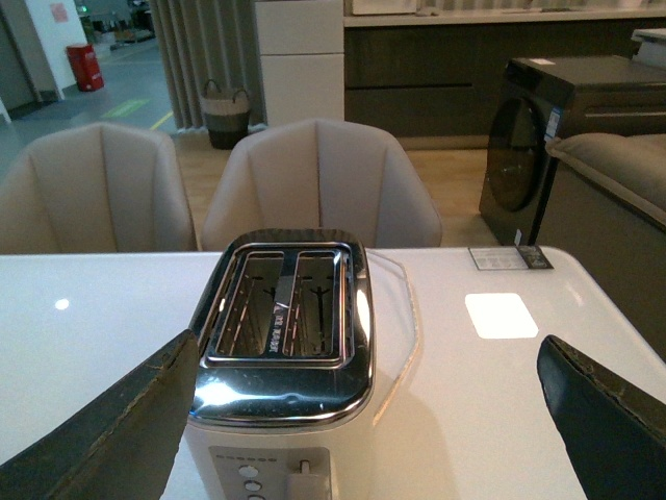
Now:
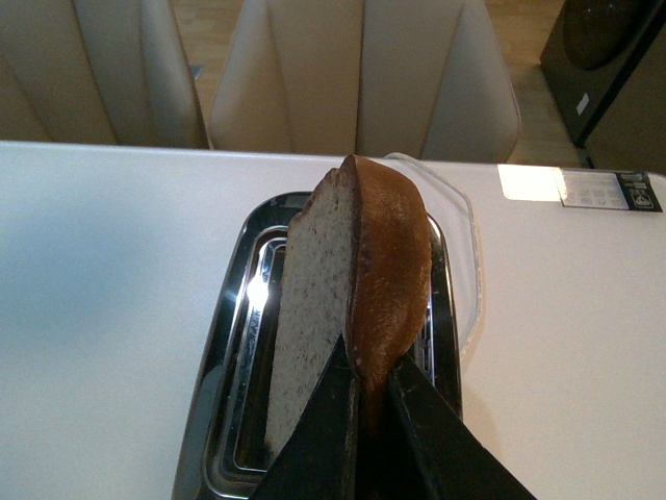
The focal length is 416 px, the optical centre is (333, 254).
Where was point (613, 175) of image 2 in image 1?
[514, 249]
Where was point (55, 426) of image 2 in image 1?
hidden
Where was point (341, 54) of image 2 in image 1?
[303, 186]
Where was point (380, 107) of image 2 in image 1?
[336, 224]
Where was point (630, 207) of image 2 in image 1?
[529, 267]
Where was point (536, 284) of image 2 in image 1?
[462, 322]
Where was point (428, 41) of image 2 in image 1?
[365, 173]
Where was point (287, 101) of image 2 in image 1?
[263, 221]
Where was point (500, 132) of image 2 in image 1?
[426, 229]
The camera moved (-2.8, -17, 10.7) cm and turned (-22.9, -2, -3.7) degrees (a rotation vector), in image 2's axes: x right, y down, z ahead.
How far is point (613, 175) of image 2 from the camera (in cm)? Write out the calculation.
Match in image 1: (514, 249)
Lens distortion: small
With the camera's turn undone = (514, 249) rotated by (22.9, 2, 3.7) degrees = (554, 85)
Parallax in y = 85 - 175 = -90 px
Pixels from centre = 85 - 254 = -169 px
Depth = (focal length × move down - pixels from centre × move ahead) / parallax = (416 × (-17) - (-169) × 10.7) / (-90) = (-7072 - (-1808.3)) / (-90) = -5263.7 / (-90) = 58.5 cm
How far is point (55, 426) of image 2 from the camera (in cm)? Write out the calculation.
Match in image 1: hidden, so can't triangulate
Depth by eye ≈ 39.7 cm
